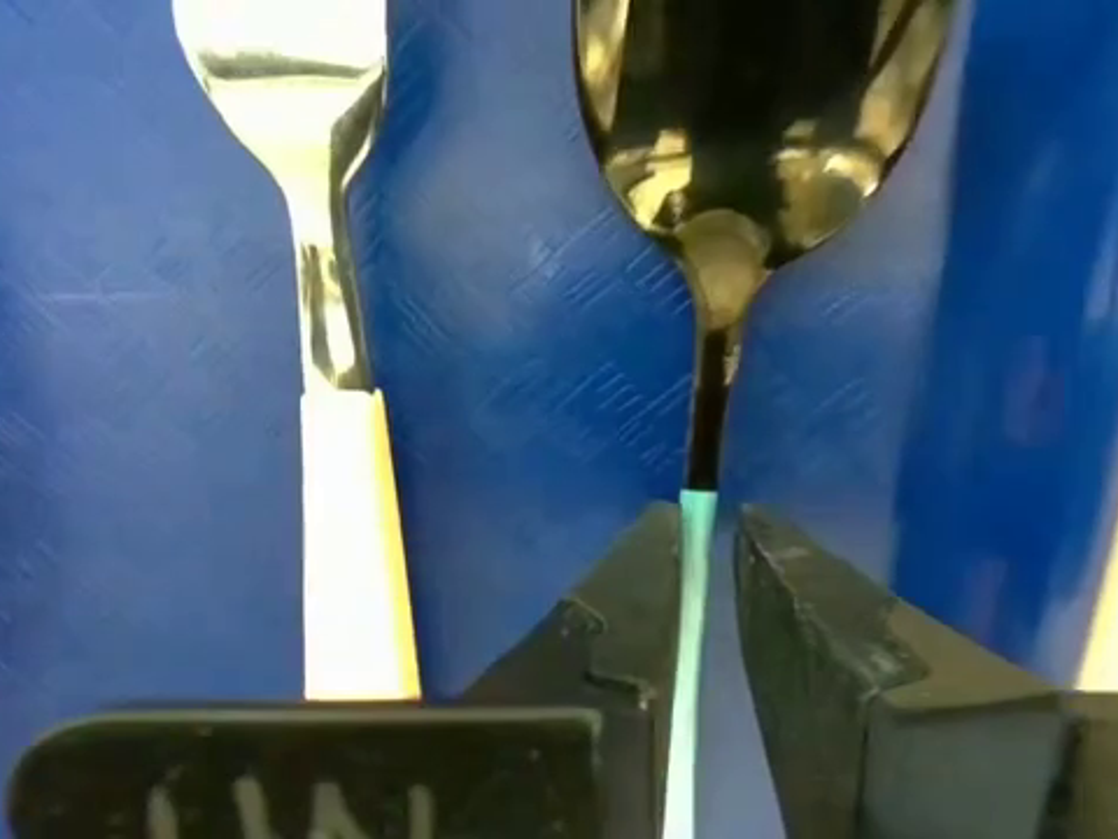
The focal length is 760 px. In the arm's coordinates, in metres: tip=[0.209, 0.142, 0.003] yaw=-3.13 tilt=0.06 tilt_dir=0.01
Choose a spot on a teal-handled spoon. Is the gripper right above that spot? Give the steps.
Teal-handled spoon: pixel (739, 106)
Going straight down, the gripper lands at: (725, 520)
Offset right in the image ≈ 0.000 m
Offset up in the image ≈ 0.059 m
Image right, in the arm's axes = (cos(yaw), sin(yaw)) = (cos(-3.13), sin(-3.13)) = (-1.000, -0.012)
Image up, in the arm's axes = (-sin(yaw), cos(yaw)) = (0.012, -1.000)
Move = offset right * image right + offset up * image up = 0.000 * (-1.000, -0.012) + 0.059 * (0.012, -1.000) = (0.001, -0.059) m
Goal = tip + move = (0.209, 0.142) + (0.001, -0.059) = (0.210, 0.083) m
Distance to move = sqrt(0.001^2 + (-0.059)^2) = 0.059 m
Lined up (within 0.02 m)? 0.059 >= 0.02, so no
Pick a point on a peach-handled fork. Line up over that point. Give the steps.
Peach-handled fork: pixel (329, 257)
Going straight down, the gripper lands at: (725, 520)
Offset right in the image ≈ -0.052 m
Offset up in the image ≈ 0.042 m
Image right, in the arm's axes = (cos(yaw), sin(yaw)) = (cos(-3.13), sin(-3.13)) = (-1.000, -0.012)
Image up, in the arm's axes = (-sin(yaw), cos(yaw)) = (0.012, -1.000)
Move = offset right * image right + offset up * image up = -0.052 * (-1.000, -0.012) + 0.042 * (0.012, -1.000) = (0.053, -0.041) m
Goal = tip + move = (0.209, 0.142) + (0.053, -0.041) = (0.262, 0.101) m
Distance to move = sqrt(0.053^2 + (-0.041)^2) = 0.067 m
Lined up already (within 0.02 m)? 0.067 >= 0.02, so no
